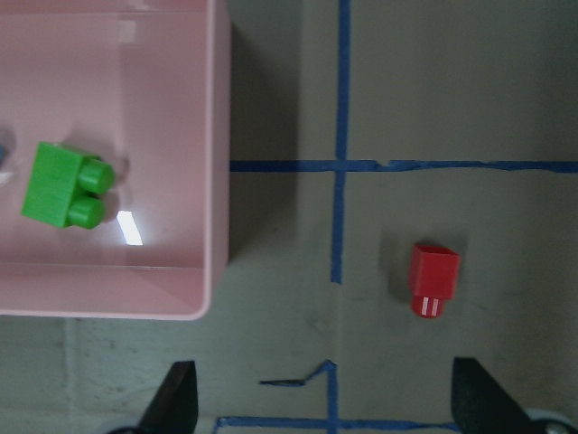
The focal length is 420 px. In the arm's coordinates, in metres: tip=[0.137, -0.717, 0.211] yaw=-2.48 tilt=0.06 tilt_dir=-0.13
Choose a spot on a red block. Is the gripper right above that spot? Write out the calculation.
Red block: at (434, 268)
Spot straight below the gripper: (315, 270)
Gap right in the image ≈ 0.095 m
Gap up in the image ≈ 0.006 m
Image right, in the arm's axes = (cos(yaw), sin(yaw)) = (cos(-2.48), sin(-2.48)) = (-0.789, -0.614)
Image up, in the arm's axes = (-sin(yaw), cos(yaw)) = (0.614, -0.789)
Move = gap right · image right + gap up · image up = 0.095 · (-0.789, -0.614) + 0.006 · (0.614, -0.789) = (-0.071, -0.063) m
New position = tip + move = (0.137, -0.717) + (-0.071, -0.063) = (0.066, -0.780) m
Length of the move = √((-0.071)² + (-0.063)²) = 0.095 m
Lined up (within 0.02 m)? 0.095 ≥ 0.02, so no
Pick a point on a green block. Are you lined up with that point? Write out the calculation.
Green block: at (69, 175)
Spot straight below the gripper: (315, 270)
Gap right in the image ≈ -0.197 m
Gap up in the image ≈ 0.087 m
Image right, in the arm's axes = (cos(yaw), sin(yaw)) = (cos(-2.48), sin(-2.48)) = (-0.789, -0.614)
Image up, in the arm's axes = (-sin(yaw), cos(yaw)) = (0.614, -0.789)
Move = gap right · image right + gap up · image up = -0.197 · (-0.789, -0.614) + 0.087 · (0.614, -0.789) = (0.209, 0.052) m
New position = tip + move = (0.137, -0.717) + (0.209, 0.052) = (0.346, -0.665) m
Length of the move = √(0.209² + 0.052²) = 0.215 m
Lined up (within 0.02 m)? 0.215 ≥ 0.02, so no
